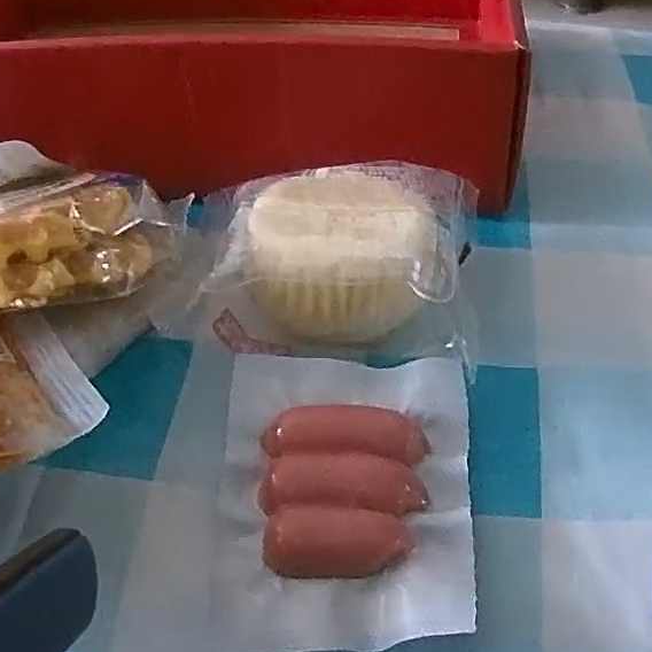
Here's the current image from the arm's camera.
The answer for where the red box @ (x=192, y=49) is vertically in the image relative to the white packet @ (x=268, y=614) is up.
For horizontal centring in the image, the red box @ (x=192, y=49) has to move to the right.
